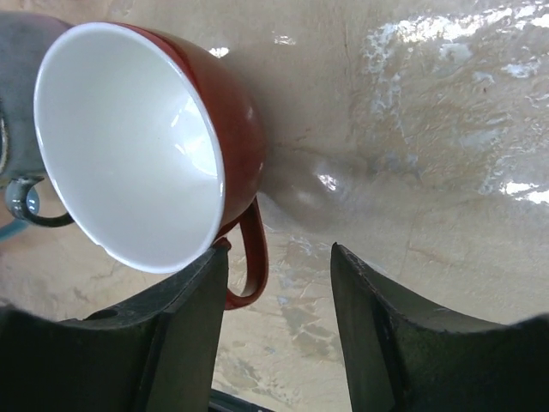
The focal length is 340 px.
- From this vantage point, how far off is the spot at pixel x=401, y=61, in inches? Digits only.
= 6.2
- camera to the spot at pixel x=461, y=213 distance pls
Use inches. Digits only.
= 6.7
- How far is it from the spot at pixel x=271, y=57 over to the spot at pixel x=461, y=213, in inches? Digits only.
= 5.1
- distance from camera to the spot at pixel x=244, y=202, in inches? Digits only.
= 6.0
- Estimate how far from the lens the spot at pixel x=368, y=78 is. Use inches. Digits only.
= 6.6
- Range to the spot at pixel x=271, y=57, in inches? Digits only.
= 7.3
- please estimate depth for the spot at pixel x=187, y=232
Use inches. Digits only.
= 7.1
